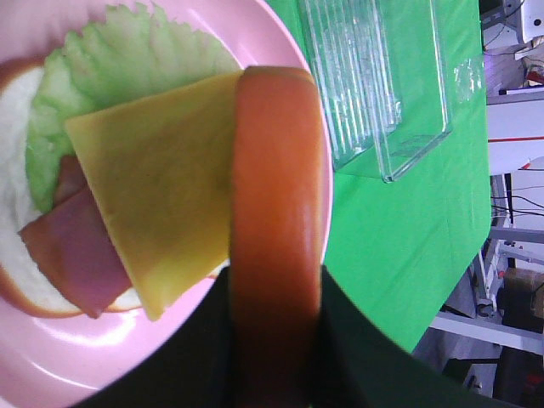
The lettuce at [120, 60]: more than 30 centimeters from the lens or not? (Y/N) N
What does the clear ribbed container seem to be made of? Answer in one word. Plastic
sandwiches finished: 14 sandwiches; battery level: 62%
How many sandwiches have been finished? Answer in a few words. 14 sandwiches
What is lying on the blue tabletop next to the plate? The tabletop is green; a clear ribbed container is on it.
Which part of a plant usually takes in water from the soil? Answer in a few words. The roots
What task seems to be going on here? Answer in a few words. Putting together a sandwich
